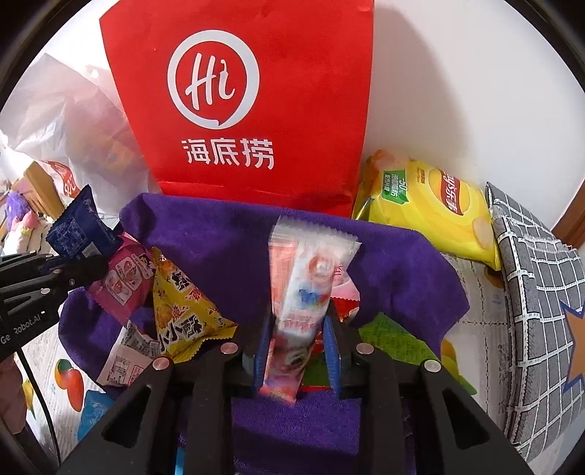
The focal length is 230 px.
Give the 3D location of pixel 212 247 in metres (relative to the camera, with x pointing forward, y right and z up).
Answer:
(0.219, -0.086, 0.001)

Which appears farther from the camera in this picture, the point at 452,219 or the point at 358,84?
the point at 452,219

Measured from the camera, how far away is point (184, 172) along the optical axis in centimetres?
20.4

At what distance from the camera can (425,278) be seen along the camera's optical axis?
0.532ft

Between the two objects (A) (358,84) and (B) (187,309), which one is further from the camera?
(B) (187,309)

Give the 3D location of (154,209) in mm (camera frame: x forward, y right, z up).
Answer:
(237, -178, 48)

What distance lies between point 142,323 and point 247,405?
12.5 cm

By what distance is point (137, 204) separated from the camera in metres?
0.224

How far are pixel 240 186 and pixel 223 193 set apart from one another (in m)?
0.026

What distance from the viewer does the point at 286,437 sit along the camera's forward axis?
118 mm

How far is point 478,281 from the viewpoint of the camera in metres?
0.184

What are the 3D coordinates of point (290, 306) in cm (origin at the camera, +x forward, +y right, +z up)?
(10.0, -0.3, -2.6)

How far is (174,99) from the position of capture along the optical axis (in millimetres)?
135

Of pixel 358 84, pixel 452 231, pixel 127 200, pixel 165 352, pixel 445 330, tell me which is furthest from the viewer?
pixel 127 200

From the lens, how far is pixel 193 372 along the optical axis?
6.6 cm

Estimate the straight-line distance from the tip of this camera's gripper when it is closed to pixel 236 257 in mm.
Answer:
106

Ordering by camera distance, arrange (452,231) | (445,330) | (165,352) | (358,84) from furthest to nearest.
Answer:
(452,231) > (445,330) > (165,352) > (358,84)

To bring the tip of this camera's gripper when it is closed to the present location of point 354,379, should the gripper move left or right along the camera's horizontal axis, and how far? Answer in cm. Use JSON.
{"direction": "right", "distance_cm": 1.8}

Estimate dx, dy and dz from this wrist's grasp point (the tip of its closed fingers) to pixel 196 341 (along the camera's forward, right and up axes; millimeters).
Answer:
(9, -72, -29)

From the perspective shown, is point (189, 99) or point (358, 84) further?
point (189, 99)

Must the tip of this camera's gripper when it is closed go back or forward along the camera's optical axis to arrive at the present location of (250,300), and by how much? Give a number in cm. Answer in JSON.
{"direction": "forward", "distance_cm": 5.6}

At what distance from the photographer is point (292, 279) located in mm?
96

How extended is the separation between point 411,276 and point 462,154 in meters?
0.198

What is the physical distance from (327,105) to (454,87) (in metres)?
0.190

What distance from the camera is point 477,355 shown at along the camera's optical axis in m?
0.139

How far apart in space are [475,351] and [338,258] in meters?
0.180

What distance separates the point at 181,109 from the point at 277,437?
0.873 feet
